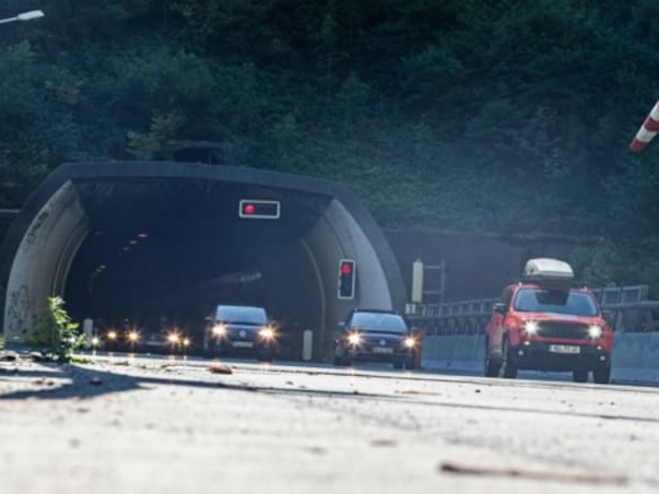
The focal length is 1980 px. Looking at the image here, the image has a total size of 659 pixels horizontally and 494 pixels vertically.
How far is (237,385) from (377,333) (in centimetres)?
2738

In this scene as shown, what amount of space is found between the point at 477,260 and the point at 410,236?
2892 millimetres

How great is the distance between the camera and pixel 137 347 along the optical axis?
7346 cm

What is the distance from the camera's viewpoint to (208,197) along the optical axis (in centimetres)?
5532

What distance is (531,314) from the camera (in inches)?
1373

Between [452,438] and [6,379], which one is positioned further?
[6,379]

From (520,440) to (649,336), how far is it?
80.3ft

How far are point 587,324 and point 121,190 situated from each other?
838 inches

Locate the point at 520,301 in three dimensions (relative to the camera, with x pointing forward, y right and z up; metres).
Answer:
(35.46, 3.42, -0.97)

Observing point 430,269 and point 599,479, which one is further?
point 430,269

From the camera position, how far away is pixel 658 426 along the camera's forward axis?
12.9 m

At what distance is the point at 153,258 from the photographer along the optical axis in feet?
255

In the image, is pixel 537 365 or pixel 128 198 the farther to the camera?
pixel 128 198

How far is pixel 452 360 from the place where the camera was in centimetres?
4815

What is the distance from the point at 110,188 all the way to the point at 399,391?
112 feet

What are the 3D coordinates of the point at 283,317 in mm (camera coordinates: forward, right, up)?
(72442, -1679, -2578)

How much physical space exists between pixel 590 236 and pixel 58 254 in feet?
79.1

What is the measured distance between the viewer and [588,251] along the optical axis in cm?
7304

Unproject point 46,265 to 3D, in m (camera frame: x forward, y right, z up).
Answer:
(55.55, -7.94, -0.51)

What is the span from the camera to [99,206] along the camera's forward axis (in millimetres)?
55547

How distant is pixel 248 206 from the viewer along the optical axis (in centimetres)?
5247

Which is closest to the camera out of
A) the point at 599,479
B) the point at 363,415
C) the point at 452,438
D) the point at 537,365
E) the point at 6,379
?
the point at 599,479

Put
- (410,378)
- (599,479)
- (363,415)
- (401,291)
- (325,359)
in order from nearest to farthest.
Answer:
(599,479), (363,415), (410,378), (401,291), (325,359)
